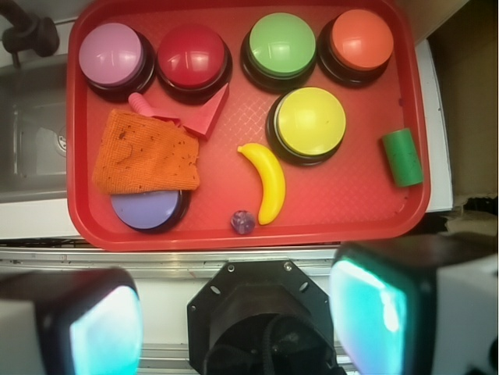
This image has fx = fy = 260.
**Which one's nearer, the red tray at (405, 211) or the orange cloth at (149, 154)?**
orange cloth

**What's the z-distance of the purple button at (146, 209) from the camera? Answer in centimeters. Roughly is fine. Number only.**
26

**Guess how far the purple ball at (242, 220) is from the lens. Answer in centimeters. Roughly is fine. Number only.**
27

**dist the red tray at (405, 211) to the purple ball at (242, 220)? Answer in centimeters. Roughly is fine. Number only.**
19

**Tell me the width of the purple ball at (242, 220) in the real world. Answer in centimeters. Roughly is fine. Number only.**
3

